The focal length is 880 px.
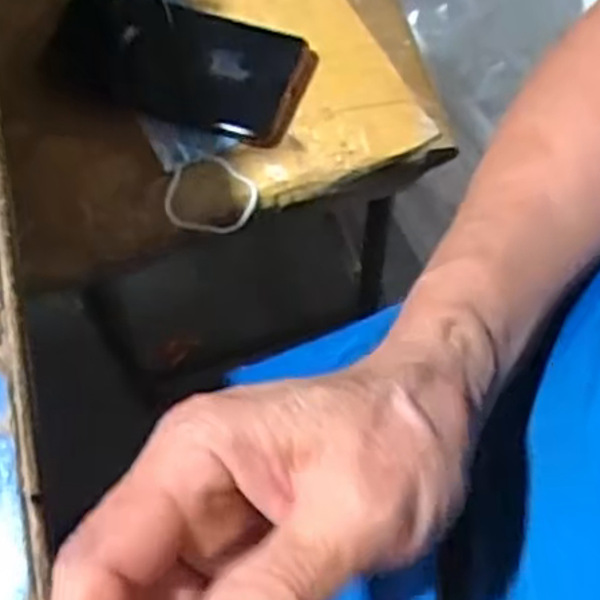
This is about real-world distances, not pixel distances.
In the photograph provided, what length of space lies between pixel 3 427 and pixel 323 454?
131mm

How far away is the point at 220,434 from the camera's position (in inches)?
7.87

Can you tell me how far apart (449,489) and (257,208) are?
37.8 centimetres

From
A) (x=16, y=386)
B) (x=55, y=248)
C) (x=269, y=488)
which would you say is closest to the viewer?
(x=269, y=488)

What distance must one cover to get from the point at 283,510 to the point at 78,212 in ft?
1.229

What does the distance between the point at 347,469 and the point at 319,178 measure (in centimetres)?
38.1

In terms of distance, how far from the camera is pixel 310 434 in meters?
0.202

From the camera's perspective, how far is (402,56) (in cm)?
60.3

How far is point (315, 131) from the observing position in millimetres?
566

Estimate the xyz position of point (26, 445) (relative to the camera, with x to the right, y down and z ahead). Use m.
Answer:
(-0.088, 0.047, 0.281)

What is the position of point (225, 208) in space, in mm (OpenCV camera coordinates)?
(-47, -58, 556)

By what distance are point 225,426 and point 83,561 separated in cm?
4.2

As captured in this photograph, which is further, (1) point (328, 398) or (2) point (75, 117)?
(2) point (75, 117)

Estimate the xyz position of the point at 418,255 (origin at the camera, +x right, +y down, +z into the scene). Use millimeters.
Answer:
(138, -52, 1026)

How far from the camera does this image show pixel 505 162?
0.301 metres

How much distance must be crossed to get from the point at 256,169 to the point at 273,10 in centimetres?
11.7

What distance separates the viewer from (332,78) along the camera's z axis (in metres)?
0.588

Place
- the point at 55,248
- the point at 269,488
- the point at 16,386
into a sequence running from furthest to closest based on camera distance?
the point at 55,248, the point at 16,386, the point at 269,488

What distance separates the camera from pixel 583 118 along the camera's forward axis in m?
0.305

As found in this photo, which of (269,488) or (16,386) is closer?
(269,488)

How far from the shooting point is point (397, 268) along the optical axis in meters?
1.028

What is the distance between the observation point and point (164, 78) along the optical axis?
57.8 cm

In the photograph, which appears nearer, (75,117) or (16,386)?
(16,386)
